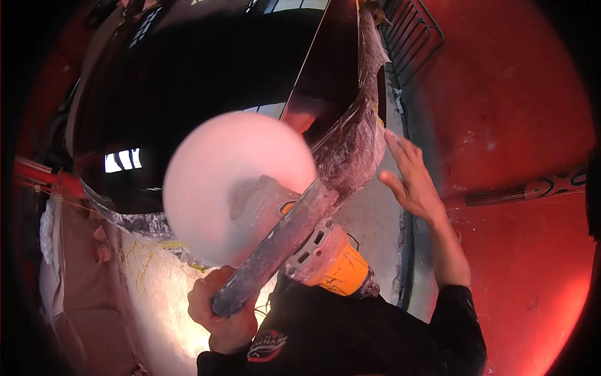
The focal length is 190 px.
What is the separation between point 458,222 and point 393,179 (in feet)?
4.22

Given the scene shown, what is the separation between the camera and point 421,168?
299 millimetres

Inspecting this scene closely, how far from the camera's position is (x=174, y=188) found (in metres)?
0.21

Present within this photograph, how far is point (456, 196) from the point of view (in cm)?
115.0

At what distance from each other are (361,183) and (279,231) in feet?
1.77

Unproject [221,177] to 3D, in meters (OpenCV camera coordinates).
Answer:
(-0.120, -0.023, 0.232)

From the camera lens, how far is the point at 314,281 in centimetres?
21.1

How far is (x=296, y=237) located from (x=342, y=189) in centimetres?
46.9

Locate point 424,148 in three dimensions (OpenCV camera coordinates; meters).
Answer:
(1.138, -0.480, 1.695)

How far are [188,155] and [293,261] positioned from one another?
0.19 m

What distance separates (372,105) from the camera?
490mm

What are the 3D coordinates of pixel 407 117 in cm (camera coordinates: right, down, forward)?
(114.6, -93.8, 200.4)

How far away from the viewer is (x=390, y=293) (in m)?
1.43

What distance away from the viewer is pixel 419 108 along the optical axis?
1.70 metres

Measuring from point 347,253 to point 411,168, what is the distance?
17.7 cm

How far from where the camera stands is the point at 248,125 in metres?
0.24

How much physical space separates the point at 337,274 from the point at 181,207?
0.23 m

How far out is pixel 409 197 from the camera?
0.962 ft
